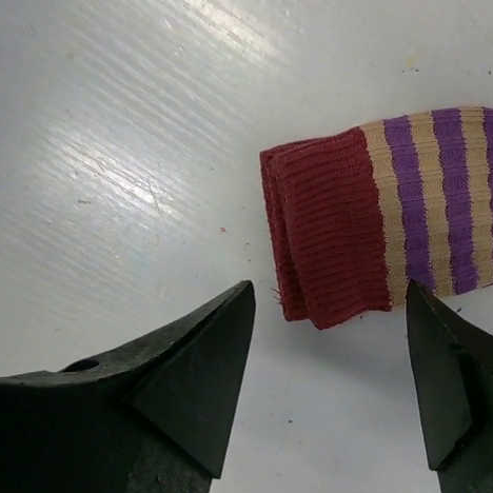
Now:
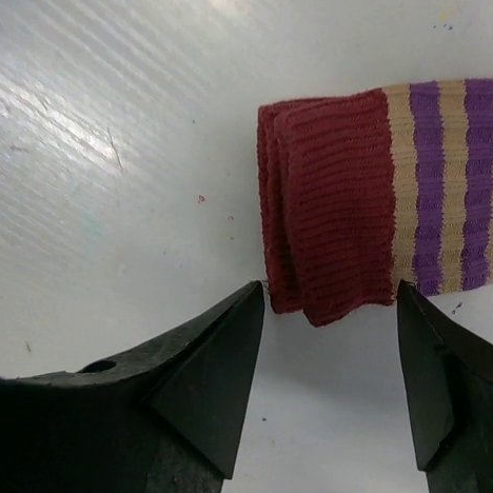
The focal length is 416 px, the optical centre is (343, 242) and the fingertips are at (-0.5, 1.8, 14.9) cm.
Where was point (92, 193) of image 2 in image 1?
[138, 231]
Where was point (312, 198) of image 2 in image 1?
[308, 221]
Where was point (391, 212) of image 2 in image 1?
[380, 228]
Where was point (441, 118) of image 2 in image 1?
[415, 145]
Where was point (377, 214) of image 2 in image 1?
[368, 231]
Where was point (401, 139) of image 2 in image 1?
[381, 166]
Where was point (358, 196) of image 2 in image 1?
[349, 217]
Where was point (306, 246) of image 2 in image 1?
[307, 262]
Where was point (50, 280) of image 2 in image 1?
[109, 304]
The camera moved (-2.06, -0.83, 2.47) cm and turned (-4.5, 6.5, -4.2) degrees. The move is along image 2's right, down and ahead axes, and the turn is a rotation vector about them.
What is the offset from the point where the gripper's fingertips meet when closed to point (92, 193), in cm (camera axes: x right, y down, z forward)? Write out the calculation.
Match in image 1: (138, 231)
Lens distortion: small
Corrected for the turn = (138, 231) rotated by (4.5, -6.5, 4.2) degrees = (77, 178)
Parallax in x = 77 - 92 = -15 px
Pixels from centre = 77 - 343 = -266 px
Depth = (focal length * move right - pixels from centre * move ahead) / parallax = (416 * (-2.06) - (-266) * 2.47) / (-15) = (-856.96 - (-657.02)) / (-15) = -199.94 / (-15) = 13.3 cm
Right of the camera = (x - centre x) * depth / focal length = (92 - 343) * 13.3 / 416 = -8.0 cm
Down from the camera = (y - centre y) * depth / focal length = (193 - 242) * 13.3 / 416 = -1.6 cm
Offset = (right, down, depth) - fingertips = (-8.0, -1.6, 13.3) - (-0.5, 1.8, 14.9) = (-7.5, -3.4, -1.6) cm
Would closing now pinch that exact spot? no
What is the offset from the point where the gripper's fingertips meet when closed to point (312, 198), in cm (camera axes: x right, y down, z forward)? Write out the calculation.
Match in image 1: (308, 221)
Lens distortion: small
Corrected for the turn = (308, 221) rotated by (4.5, -6.5, 4.2) degrees = (262, 183)
Parallax in x = 262 - 312 = -50 px
Pixels from centre = 262 - 343 = -81 px
Depth = (focal length * move right - pixels from centre * move ahead) / parallax = (416 * (-2.06) - (-81) * 2.47) / (-50) = (-856.96 - (-200.07)) / (-50) = -656.89 / (-50) = 13.1 cm
Right of the camera = (x - centre x) * depth / focal length = (312 - 343) * 13.1 / 416 = -1.0 cm
Down from the camera = (y - centre y) * depth / focal length = (198 - 242) * 13.1 / 416 = -1.4 cm
Offset = (right, down, depth) - fingertips = (-1.0, -1.4, 13.1) - (-0.5, 1.8, 14.9) = (-0.5, -3.2, -1.8) cm
Would closing now pinch that exact spot? no
